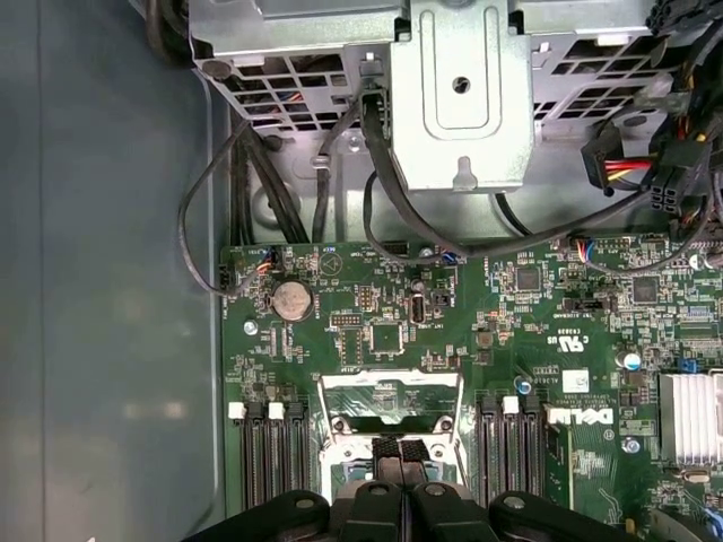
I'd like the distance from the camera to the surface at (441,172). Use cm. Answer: around 15.3 cm
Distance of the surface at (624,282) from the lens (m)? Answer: around 0.226 m
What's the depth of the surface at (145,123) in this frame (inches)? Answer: around 7.0 in
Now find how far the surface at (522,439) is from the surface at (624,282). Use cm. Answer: around 9.5 cm
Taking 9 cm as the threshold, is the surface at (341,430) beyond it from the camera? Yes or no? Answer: yes
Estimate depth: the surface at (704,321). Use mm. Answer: around 223 mm
